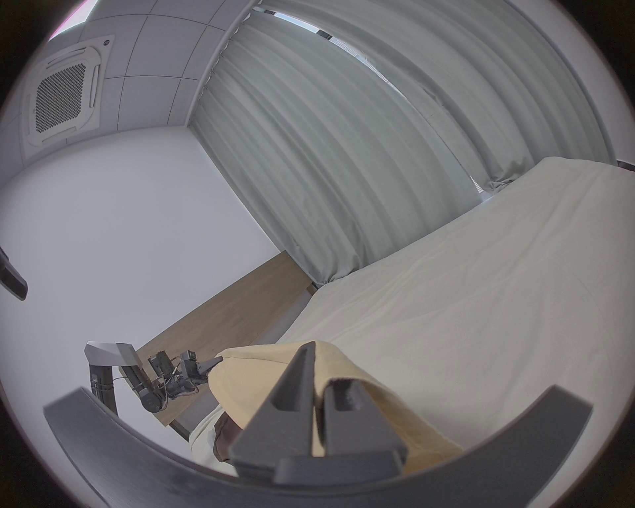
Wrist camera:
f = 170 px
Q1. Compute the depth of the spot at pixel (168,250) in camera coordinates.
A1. 97.9 centimetres

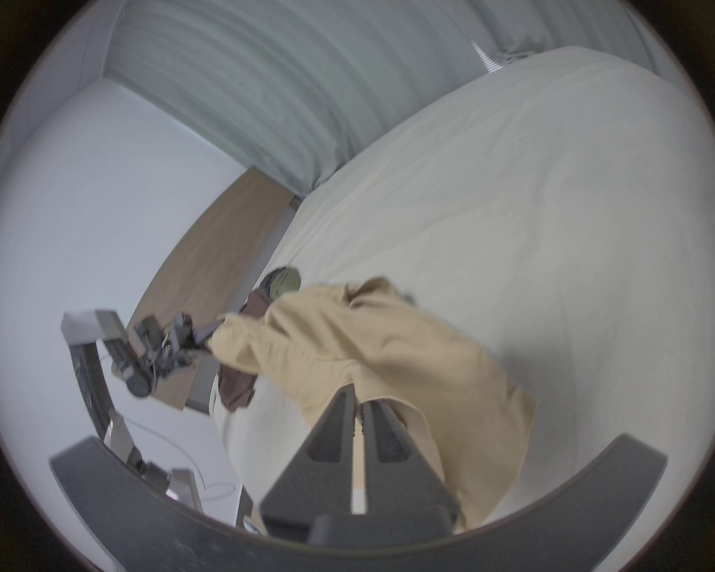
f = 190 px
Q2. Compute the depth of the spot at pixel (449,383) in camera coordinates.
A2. 12.7 centimetres

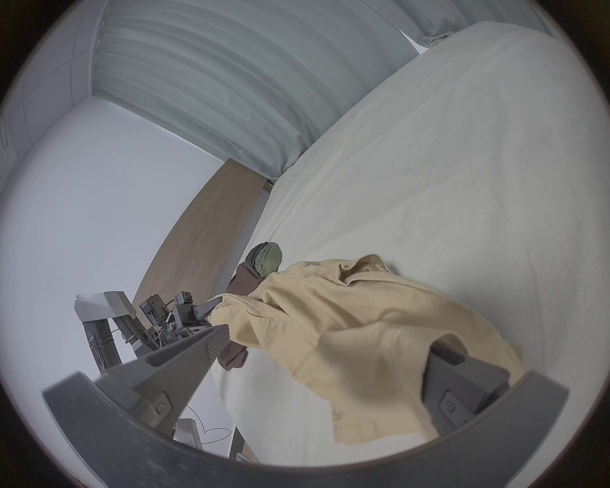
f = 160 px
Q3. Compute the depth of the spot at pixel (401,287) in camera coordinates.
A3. 13.4 centimetres

